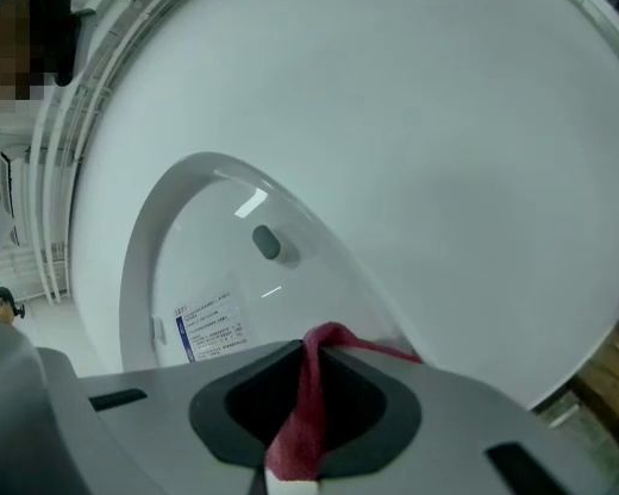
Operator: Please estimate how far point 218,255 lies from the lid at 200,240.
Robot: 4.2 centimeters
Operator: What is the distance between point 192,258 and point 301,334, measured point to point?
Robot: 17.7 centimeters
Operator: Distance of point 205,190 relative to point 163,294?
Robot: 17.8 centimeters
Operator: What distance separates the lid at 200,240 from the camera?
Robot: 21.1 centimeters
